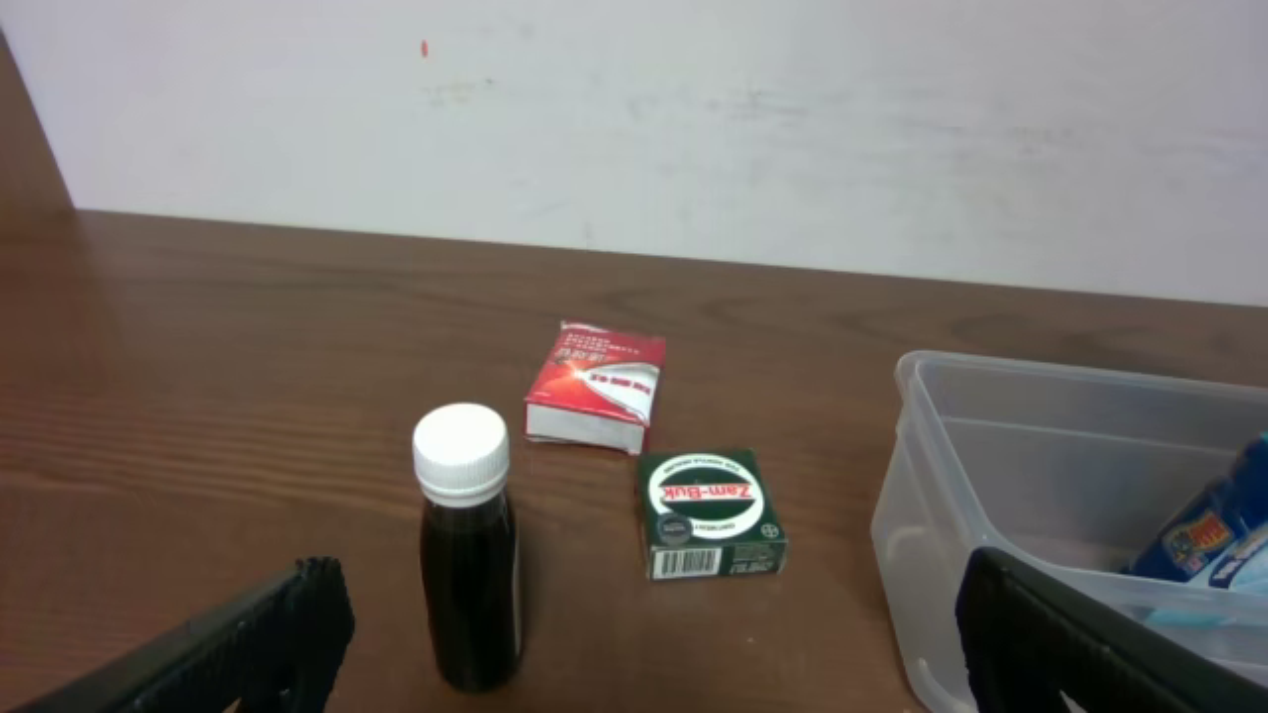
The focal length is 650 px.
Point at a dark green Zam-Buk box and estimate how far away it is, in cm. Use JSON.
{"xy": [710, 523], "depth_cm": 29.5}
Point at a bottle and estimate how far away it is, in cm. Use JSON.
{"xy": [468, 541], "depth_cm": 20.8}
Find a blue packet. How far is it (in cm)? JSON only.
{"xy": [1209, 551], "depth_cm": 25.0}
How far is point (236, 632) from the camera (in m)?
0.071
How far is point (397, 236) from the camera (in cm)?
61.8
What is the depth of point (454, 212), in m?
0.607
